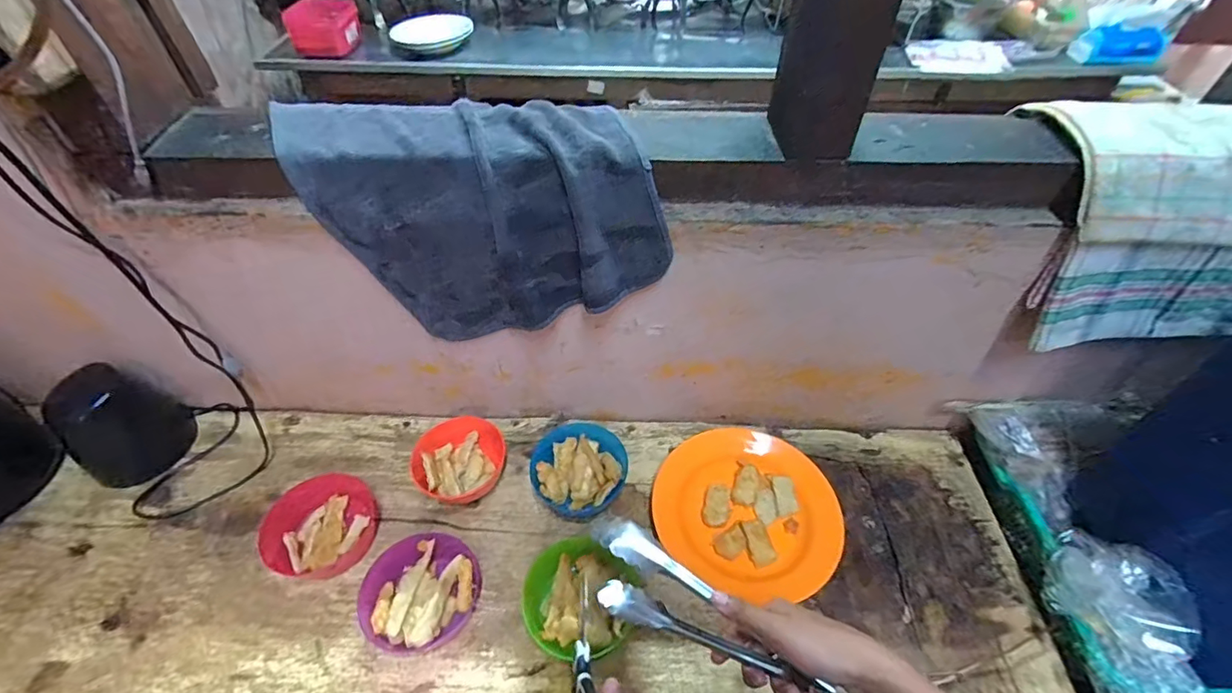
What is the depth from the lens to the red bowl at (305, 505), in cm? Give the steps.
Edge pixels: (258, 528), (378, 528)
Physical size across the view: about 13.8 cm
Apparent size = 378 - 258 = 120 px
Focal length: about 530 px
Depth = focal length * physical size / apparent size = 530 * 13.8 / 120 = 61.0 cm
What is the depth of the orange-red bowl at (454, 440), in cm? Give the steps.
Edge pixels: (409, 459), (506, 459)
Physical size across the view: about 12.0 cm
Apparent size = 506 - 409 = 97 px
Depth = focal length * physical size / apparent size = 530 * 12.0 / 97 = 65.6 cm
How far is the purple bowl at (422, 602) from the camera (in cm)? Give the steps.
Edge pixels: (358, 593), (481, 593)
Physical size across the view: about 12.9 cm
Apparent size = 481 - 358 = 123 px
Depth = focal length * physical size / apparent size = 530 * 12.9 / 123 = 55.6 cm
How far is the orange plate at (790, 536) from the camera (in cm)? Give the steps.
Edge pixels: (651, 519), (845, 519)
Physical size across the view: about 22.8 cm
Apparent size = 845 - 651 = 194 px
Depth = focal length * physical size / apparent size = 530 * 22.8 / 194 = 62.3 cm
